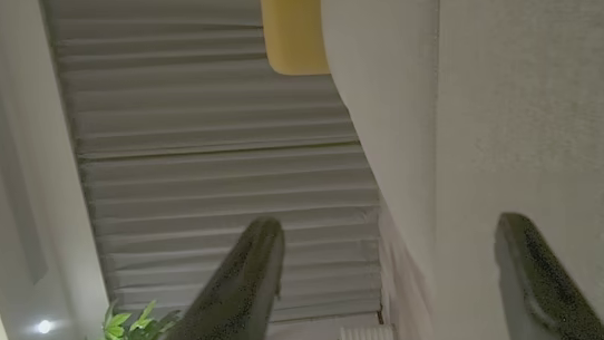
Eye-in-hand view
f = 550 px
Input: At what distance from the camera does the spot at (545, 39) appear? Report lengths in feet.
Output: 0.6 feet
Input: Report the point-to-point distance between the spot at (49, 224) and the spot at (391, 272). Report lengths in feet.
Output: 7.9 feet
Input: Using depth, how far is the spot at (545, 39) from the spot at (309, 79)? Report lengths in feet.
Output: 12.0 feet
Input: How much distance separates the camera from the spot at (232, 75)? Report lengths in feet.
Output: 12.5 feet
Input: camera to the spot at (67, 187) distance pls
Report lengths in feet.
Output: 13.2 feet
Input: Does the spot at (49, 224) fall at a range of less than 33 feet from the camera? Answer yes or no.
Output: yes
